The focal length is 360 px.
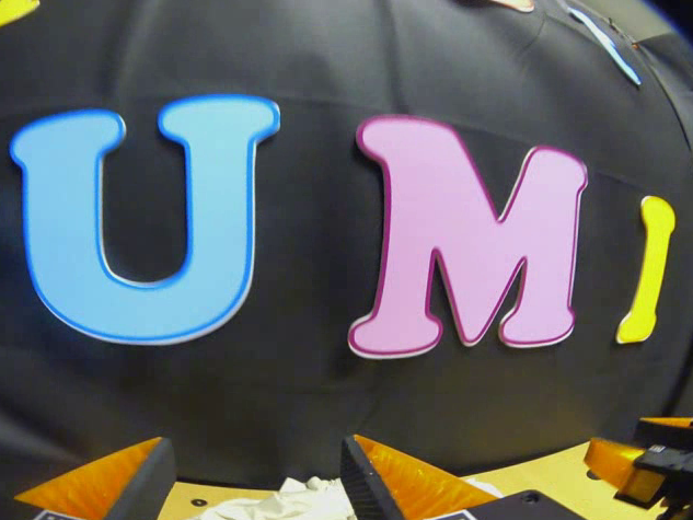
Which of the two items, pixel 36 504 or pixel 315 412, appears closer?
pixel 36 504

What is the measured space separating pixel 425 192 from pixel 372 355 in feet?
0.721

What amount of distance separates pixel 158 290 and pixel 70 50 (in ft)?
1.353

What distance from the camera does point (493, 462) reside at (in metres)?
0.494

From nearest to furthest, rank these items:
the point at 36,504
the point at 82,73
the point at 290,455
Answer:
the point at 36,504, the point at 82,73, the point at 290,455

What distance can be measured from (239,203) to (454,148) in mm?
262

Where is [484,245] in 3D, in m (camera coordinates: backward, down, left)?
(-0.400, -0.022, -0.167)

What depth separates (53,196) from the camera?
298mm

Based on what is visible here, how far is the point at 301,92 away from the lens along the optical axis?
1.197 ft

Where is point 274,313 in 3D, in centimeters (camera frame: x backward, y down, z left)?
(-37.6, 6.7, 7.9)

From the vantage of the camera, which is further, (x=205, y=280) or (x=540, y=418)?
(x=540, y=418)

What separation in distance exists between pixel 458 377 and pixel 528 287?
161 millimetres

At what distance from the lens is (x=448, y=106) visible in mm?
401

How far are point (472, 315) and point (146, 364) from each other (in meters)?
0.407

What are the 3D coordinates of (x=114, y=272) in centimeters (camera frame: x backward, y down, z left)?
(-33.0, 1.1, 25.8)

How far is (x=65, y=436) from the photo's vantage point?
349mm

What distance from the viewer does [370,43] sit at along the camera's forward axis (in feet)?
1.252

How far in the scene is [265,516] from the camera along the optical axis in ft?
1.251

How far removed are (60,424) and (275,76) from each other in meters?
0.641

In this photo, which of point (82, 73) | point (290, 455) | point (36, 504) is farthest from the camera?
point (290, 455)

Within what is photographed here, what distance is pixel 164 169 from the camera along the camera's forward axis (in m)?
0.334

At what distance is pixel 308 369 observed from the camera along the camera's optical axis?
39.5 cm
